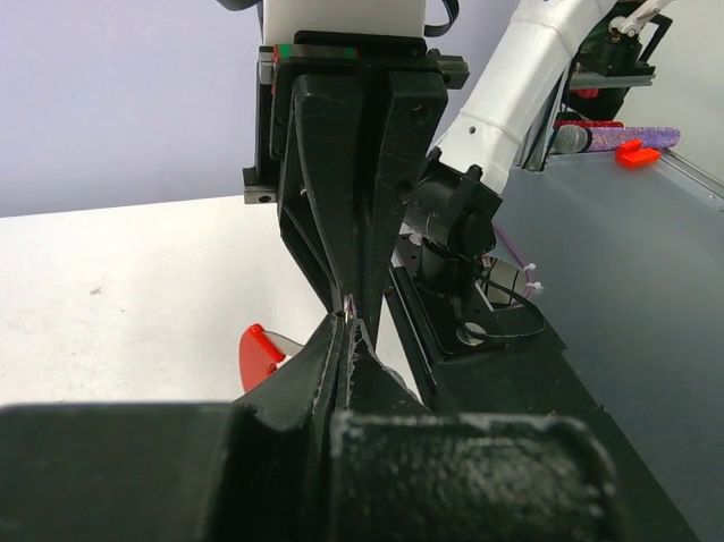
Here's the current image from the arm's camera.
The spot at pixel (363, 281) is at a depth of 19 centimetres.
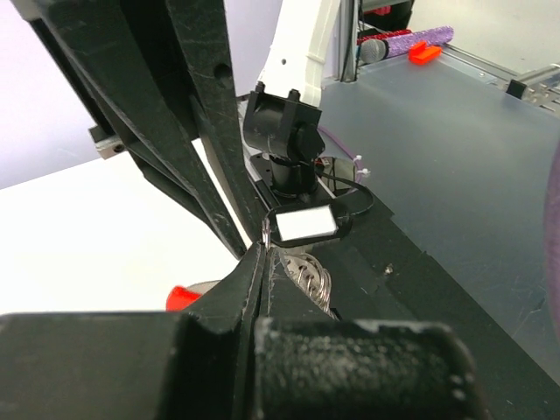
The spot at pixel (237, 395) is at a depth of 7 centimetres.
